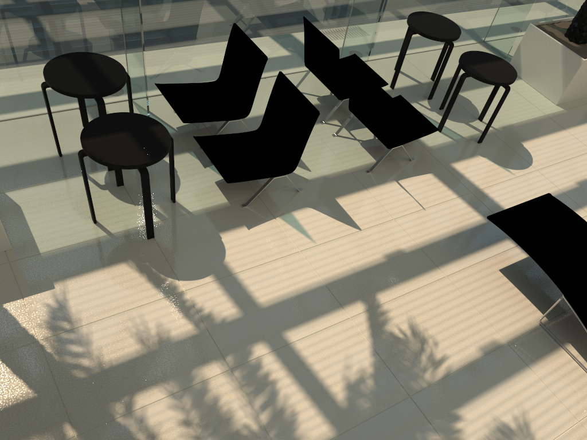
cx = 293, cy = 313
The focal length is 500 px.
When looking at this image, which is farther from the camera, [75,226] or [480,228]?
[480,228]

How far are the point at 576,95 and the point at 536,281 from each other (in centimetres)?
399

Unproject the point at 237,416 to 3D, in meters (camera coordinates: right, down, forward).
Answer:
(-0.40, 0.74, 3.55)

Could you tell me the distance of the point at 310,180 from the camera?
520 cm

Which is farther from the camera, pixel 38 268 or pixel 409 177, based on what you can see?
pixel 409 177

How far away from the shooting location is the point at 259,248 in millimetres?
4526

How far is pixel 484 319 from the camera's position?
4465 millimetres

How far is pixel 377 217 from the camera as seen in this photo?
16.5 feet

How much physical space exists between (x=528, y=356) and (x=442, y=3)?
525 centimetres

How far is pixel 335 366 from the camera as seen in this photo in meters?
3.92

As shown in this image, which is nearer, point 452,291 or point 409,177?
point 452,291

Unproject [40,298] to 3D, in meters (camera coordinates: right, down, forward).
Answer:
(-1.95, -0.11, 3.85)

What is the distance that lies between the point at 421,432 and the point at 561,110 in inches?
224

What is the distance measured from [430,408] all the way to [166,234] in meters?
2.68

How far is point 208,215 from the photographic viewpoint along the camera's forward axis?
4.66 m

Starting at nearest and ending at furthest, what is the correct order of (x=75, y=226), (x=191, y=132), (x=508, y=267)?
1. (x=75, y=226)
2. (x=508, y=267)
3. (x=191, y=132)

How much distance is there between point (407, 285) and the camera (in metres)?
4.55

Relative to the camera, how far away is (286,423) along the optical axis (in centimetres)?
358

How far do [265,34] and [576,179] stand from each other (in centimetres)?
407

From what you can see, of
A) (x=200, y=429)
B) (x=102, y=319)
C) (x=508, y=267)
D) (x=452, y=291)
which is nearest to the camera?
(x=200, y=429)

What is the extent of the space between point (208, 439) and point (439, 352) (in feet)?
6.64

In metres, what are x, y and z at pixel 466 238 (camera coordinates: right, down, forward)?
(1.76, -0.76, 5.08)

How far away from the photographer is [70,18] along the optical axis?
459 cm
